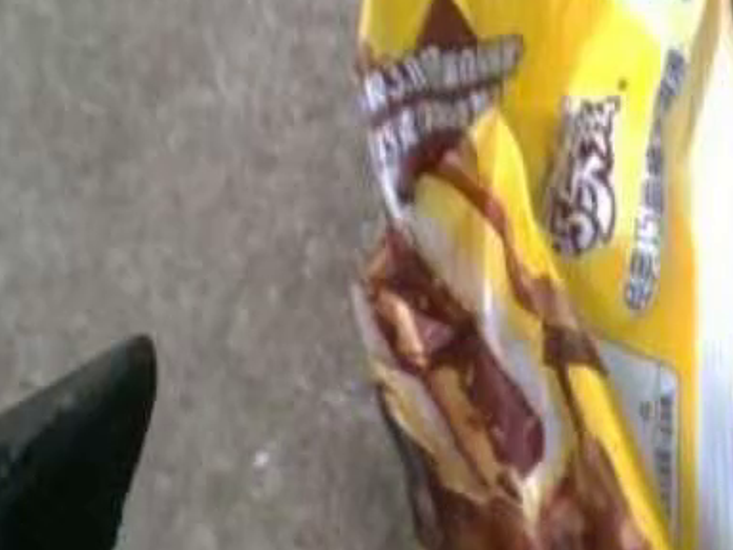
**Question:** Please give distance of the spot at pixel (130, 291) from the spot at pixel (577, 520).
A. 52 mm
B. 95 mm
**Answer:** B

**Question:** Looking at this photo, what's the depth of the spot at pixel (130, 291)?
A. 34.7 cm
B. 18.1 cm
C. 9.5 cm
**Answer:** B

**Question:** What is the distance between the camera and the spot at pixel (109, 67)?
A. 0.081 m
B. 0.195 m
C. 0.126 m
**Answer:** B

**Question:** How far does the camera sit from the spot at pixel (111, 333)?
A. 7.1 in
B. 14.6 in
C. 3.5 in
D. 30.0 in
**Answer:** A

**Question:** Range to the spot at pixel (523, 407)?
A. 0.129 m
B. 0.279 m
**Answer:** A

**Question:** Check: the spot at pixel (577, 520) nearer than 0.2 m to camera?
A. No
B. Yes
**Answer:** B

